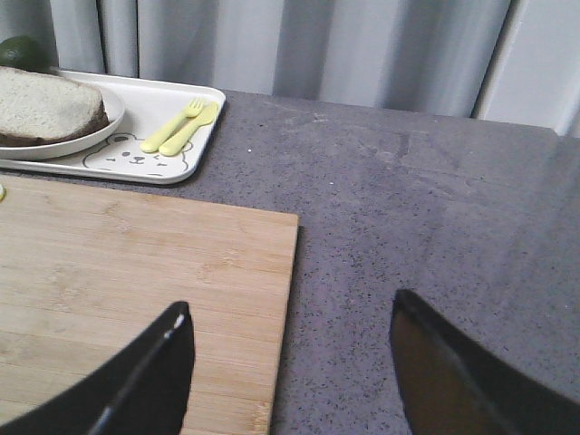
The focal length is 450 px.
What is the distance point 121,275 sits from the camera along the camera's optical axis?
0.350 m

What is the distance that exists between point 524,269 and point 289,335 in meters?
0.244

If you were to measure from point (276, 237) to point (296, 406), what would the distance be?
152 millimetres

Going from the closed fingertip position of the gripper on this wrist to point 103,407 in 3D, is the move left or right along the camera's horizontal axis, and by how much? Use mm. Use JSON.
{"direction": "left", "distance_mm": 31}

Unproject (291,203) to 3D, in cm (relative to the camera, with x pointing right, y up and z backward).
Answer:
(0.5, 0.4, -48.2)

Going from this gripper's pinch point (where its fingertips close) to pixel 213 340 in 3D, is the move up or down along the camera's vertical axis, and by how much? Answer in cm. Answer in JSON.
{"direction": "down", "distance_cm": 6.0}

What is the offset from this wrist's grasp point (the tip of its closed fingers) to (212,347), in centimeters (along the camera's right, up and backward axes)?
(-5.4, -6.3, -18.7)

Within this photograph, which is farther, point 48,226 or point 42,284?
point 48,226

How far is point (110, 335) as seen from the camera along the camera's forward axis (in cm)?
30.5

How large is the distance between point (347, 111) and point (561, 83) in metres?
0.317

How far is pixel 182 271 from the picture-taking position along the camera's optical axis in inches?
14.13

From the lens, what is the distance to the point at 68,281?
0.342 metres

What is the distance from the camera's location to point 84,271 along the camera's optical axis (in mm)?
352

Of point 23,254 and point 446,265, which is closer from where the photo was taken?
point 23,254

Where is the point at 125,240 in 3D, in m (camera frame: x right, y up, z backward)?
(-0.138, -0.029, -0.384)

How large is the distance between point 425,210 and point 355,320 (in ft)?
0.625

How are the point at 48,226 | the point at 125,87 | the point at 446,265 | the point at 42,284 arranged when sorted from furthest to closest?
the point at 125,87
the point at 446,265
the point at 48,226
the point at 42,284

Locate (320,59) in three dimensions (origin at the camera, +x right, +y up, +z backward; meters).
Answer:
(0.053, 0.234, -0.708)

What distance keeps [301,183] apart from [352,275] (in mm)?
154

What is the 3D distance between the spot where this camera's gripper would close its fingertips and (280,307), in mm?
225

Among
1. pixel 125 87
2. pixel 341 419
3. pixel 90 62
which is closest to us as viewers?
pixel 341 419

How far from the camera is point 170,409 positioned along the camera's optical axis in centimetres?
9.2

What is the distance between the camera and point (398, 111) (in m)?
0.718

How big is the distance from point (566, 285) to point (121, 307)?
38.7 cm

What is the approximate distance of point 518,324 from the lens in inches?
14.52

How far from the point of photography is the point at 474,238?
1.508 ft

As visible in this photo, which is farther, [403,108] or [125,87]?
[403,108]
